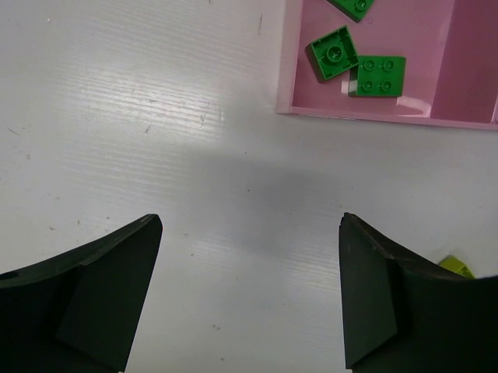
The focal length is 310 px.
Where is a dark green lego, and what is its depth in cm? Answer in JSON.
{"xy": [377, 77], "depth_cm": 25.2}
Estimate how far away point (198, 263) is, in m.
0.303
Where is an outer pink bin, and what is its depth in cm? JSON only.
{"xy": [447, 38], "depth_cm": 26.5}
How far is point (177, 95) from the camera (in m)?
0.267
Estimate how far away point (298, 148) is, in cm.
28.3
